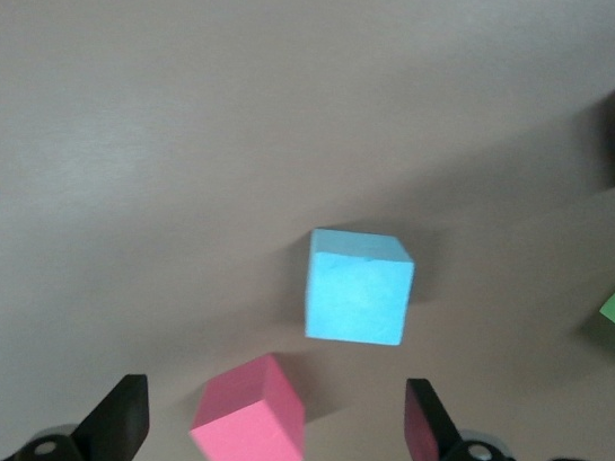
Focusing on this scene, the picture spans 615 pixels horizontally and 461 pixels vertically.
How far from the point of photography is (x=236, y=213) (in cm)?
32.0

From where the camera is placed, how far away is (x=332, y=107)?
0.30 metres

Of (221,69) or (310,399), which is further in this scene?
(310,399)

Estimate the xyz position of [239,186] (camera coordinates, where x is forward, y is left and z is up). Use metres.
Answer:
(0.315, 0.049, 0.032)

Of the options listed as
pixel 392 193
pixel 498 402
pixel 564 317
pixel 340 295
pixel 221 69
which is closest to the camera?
pixel 340 295

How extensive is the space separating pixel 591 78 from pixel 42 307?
0.44 metres

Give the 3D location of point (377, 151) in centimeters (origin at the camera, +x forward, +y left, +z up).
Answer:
(30.7, -4.9, 5.5)

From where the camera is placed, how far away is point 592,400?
0.36 metres

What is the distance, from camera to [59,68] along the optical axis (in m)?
0.29

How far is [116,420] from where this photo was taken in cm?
12.5

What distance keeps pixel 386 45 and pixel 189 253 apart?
20.2 centimetres

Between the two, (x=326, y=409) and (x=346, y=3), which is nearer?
(x=346, y=3)

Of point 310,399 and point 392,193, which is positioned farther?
point 310,399

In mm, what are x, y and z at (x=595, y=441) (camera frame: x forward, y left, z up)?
(373, -248, -182)

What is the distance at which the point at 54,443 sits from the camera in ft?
0.34

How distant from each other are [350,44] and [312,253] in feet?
0.46

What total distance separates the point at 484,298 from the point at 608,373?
0.422 ft

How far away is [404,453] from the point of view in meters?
0.38

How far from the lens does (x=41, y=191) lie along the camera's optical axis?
316 mm

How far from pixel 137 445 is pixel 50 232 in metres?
0.24

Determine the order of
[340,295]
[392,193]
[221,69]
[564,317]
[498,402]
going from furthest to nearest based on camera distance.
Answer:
[498,402] > [564,317] > [392,193] > [221,69] > [340,295]

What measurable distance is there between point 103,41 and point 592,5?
0.32m

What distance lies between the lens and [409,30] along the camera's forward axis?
0.28 metres
